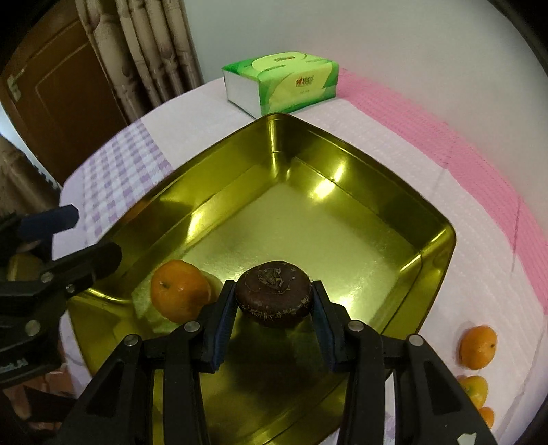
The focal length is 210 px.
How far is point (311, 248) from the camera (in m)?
0.153
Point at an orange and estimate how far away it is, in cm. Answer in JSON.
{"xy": [179, 289], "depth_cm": 11.4}
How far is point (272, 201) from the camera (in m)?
0.174
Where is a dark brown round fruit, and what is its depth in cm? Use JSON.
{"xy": [274, 291], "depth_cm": 9.9}
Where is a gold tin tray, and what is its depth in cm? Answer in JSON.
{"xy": [280, 189], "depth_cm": 17.9}
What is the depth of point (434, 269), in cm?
10.4
